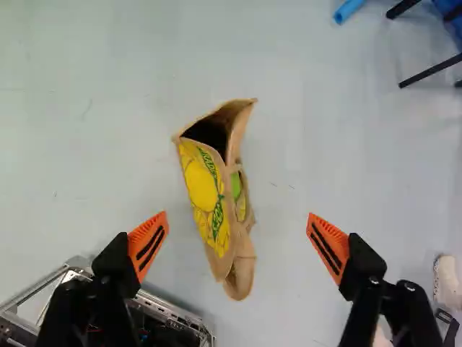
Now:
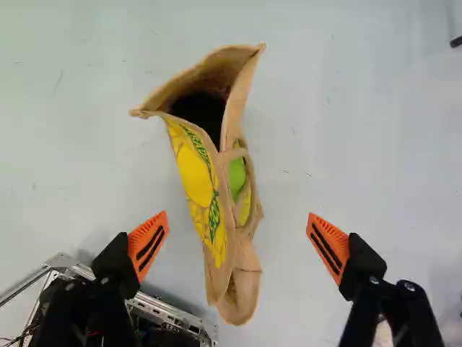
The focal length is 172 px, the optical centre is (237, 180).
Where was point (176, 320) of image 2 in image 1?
[179, 318]
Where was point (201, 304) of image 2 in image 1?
[200, 306]
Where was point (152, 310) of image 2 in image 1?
[157, 308]
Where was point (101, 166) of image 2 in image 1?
[118, 179]
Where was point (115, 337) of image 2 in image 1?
on the gripper
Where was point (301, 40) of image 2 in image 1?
[282, 83]
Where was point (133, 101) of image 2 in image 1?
[150, 126]
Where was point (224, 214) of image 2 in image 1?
[228, 211]
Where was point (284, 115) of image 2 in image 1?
[271, 139]
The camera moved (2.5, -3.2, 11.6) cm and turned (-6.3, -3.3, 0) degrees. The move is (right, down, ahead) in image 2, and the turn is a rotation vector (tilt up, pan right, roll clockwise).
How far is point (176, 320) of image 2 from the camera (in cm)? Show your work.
Same point in image 1: (179, 318)
Lens distortion: small
With the camera's turn undone = (179, 318) rotated by (6.3, 3.3, 0) degrees = (194, 287)
Shift in y = 287 - 320 = -33 px
Pixels from centre = 287 - 180 = 107 px
Depth = (focal length * move down - pixels from centre * move ahead) / shift = (172 * (-3.2) - 107 * 11.6) / (-33) = (-550.4 - 1241.2) / (-33) = -1791.6 / (-33) = 54.3 cm
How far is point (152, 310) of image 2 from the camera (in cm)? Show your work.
Same point in image 1: (157, 308)
Lens distortion: small
With the camera's turn undone = (157, 308) rotated by (6.3, 3.3, 0) degrees = (174, 278)
Shift in y = 278 - 310 = -32 px
Pixels from centre = 278 - 180 = 98 px
Depth = (focal length * move down - pixels from centre * move ahead) / shift = (172 * (-3.2) - 98 * 11.6) / (-32) = (-550.4 - 1136.8) / (-32) = -1687.2 / (-32) = 52.7 cm
